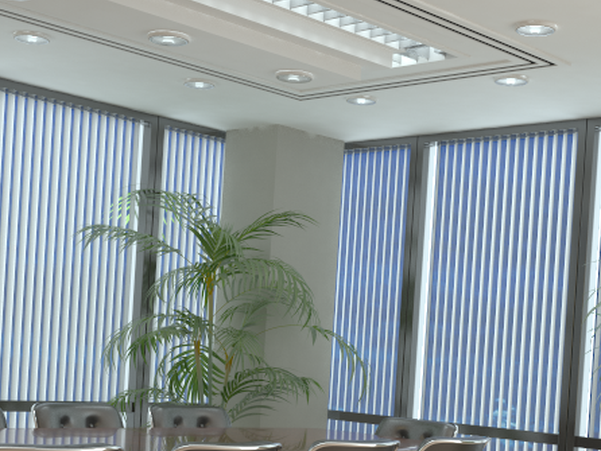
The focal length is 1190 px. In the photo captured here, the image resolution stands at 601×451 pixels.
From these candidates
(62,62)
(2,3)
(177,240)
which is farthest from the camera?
(177,240)

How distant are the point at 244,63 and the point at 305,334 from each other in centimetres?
339

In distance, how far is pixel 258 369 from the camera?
327 inches

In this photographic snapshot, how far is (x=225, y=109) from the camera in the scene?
911 cm

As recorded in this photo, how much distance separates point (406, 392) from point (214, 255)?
1.92 meters

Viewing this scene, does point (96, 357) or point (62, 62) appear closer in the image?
point (62, 62)

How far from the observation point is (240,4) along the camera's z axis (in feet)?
20.4

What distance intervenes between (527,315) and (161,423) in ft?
9.80

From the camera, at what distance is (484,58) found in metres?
7.13

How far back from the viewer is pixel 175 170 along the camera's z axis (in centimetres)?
981

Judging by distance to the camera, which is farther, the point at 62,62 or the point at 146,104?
the point at 146,104

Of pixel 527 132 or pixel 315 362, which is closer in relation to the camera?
pixel 527 132

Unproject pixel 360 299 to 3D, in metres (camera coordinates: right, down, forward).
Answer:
(0.51, 0.63, 10.05)

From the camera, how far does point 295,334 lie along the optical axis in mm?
9615

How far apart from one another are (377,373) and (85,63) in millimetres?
3601

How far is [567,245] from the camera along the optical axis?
28.5ft

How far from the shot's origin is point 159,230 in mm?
9598

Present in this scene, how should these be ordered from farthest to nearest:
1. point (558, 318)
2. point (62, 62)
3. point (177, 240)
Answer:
point (177, 240), point (558, 318), point (62, 62)

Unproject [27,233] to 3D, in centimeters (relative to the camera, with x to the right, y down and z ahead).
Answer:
(-200, 7, 876)

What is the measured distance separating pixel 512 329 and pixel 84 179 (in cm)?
344

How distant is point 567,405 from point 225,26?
3859 mm

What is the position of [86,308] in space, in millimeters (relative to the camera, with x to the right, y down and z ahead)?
(-1640, 644, 9112)

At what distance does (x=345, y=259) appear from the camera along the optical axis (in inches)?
402
